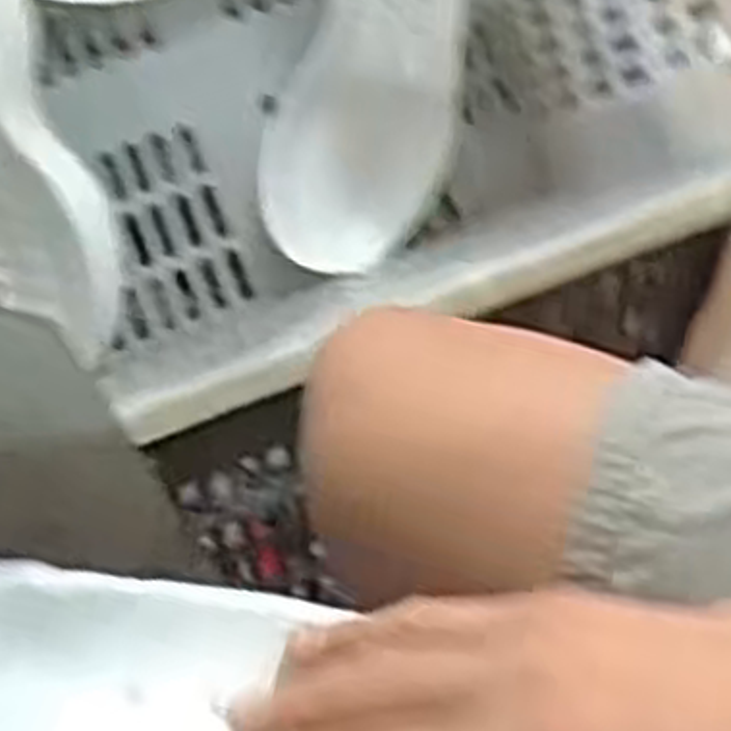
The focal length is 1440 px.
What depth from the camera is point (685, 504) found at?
0.488 metres

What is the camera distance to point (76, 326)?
101.3 centimetres

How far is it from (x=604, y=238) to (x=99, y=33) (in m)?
0.520

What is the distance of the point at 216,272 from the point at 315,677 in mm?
672

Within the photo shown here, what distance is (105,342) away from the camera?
102.7 cm

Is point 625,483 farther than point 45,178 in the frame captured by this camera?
No

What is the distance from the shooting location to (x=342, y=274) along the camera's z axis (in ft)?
3.385

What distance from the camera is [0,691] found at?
18.21 inches

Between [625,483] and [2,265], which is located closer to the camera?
[625,483]

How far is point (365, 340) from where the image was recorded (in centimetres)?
56.0

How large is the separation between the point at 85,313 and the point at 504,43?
0.362 metres

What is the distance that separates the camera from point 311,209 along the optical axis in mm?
1042

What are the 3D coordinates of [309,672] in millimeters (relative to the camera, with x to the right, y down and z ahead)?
(-16, 87, 421)

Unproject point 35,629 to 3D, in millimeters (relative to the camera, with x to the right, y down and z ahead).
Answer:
(-105, 84, 468)

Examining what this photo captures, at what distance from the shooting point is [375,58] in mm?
1041

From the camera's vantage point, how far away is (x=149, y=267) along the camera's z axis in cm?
105.0

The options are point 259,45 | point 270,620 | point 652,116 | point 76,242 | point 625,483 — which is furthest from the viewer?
point 259,45

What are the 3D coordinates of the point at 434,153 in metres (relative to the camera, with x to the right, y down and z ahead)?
(0.051, -0.157, 1.060)

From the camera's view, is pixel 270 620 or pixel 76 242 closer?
pixel 270 620

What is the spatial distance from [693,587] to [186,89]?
698 mm

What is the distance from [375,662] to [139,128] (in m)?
0.737

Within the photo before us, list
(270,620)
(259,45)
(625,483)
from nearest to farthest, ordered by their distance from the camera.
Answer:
(270,620) < (625,483) < (259,45)

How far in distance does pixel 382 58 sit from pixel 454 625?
703 millimetres
